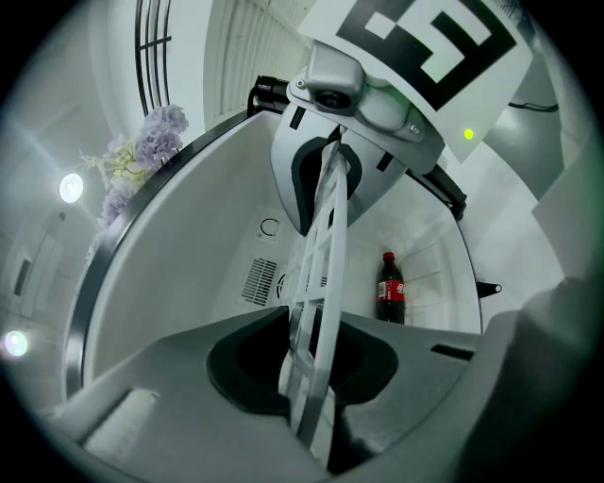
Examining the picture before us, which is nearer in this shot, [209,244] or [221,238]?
[209,244]

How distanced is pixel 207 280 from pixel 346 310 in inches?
10.48

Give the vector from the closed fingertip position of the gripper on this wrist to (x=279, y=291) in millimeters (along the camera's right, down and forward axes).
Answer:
(-48, 44, 144)

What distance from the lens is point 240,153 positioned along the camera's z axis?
15.2cm

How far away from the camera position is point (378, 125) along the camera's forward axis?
0.190 ft

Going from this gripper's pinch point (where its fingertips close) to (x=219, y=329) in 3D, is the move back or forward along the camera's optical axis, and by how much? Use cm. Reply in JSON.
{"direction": "back", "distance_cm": 5.3}

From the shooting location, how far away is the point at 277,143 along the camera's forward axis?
9.0cm

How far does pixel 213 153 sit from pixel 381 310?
38.3 centimetres

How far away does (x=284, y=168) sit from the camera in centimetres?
10.1

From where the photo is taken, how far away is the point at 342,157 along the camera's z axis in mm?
112

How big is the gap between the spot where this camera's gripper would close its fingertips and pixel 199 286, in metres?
0.145

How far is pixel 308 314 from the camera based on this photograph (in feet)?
0.279

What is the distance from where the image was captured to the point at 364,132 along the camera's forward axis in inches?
2.70

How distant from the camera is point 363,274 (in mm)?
323

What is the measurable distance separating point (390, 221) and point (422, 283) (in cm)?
15.5

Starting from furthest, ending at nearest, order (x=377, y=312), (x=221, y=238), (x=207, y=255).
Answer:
(x=377, y=312) → (x=221, y=238) → (x=207, y=255)

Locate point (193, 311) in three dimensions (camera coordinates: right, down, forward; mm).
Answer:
(-140, 94, 149)

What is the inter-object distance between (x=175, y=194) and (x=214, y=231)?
85 millimetres

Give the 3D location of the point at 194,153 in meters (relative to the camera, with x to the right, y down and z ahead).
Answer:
(-0.092, -0.075, 0.095)

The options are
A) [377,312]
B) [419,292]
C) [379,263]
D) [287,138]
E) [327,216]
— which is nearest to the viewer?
[287,138]

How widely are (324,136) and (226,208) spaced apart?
151 mm

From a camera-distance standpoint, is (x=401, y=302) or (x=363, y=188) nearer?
(x=363, y=188)

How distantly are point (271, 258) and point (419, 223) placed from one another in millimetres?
336

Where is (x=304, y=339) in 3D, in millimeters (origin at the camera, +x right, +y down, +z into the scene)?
(2, 62, 78)

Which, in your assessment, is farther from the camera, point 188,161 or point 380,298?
point 380,298

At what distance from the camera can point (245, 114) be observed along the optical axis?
0.149 metres

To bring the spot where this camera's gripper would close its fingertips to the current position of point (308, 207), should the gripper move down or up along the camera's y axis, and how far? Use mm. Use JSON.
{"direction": "up", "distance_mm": 82}
